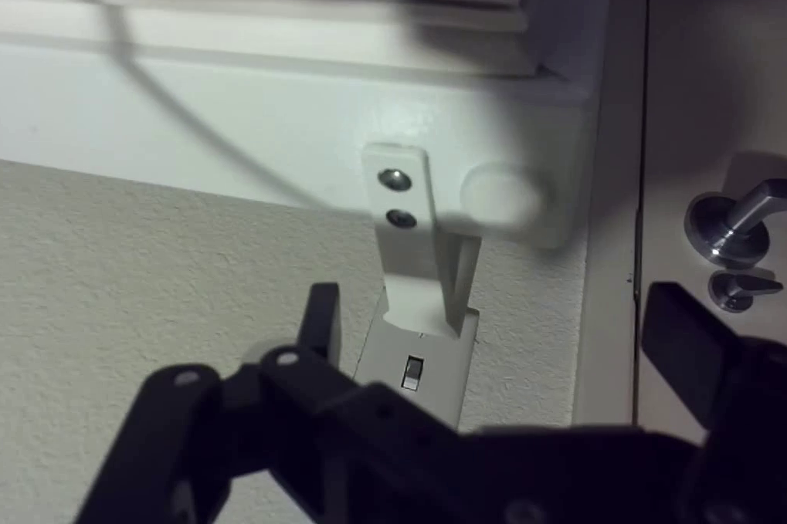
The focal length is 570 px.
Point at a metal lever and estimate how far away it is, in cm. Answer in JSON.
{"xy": [734, 287], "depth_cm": 45.3}
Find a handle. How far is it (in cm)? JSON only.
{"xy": [782, 194], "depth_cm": 44.6}
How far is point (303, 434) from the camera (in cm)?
10.9
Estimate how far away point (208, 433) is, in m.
0.101
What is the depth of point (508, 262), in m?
0.458
